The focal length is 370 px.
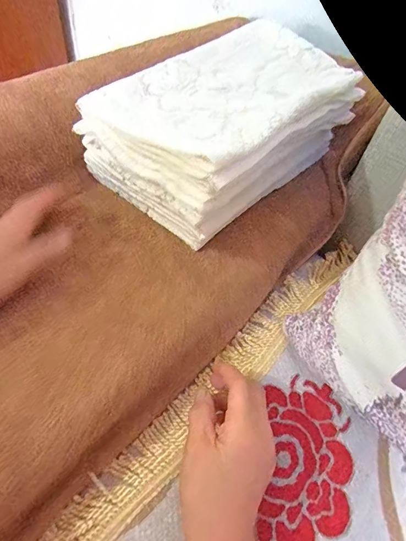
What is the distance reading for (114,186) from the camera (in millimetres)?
484

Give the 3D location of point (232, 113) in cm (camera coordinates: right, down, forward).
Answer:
(3.3, -17.5, 41.5)

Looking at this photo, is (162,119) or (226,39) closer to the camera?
(162,119)

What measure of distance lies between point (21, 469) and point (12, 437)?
25mm

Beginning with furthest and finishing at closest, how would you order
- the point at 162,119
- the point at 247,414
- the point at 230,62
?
the point at 230,62 > the point at 162,119 > the point at 247,414

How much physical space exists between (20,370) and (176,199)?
220mm

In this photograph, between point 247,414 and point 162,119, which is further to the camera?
point 162,119

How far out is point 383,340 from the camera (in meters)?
0.314

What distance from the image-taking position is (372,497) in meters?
0.330

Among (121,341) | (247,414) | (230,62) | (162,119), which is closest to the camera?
(247,414)

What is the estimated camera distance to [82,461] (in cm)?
32.2

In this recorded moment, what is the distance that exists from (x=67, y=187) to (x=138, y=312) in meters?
0.205

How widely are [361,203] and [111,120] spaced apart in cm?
34.0

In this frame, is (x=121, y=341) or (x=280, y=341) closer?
(x=121, y=341)

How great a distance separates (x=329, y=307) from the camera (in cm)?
37.7

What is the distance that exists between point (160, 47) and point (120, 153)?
30.4cm

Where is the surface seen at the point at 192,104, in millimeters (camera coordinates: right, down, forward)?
(-12, -192, 429)

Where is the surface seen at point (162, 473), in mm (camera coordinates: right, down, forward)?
(-37, 185, 339)

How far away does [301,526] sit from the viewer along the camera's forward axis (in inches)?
12.37

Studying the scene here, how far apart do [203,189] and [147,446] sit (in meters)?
0.254

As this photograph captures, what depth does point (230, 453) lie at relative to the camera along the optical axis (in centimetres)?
28.8

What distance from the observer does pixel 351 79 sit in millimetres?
491

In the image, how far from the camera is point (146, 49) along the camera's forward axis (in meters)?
0.587
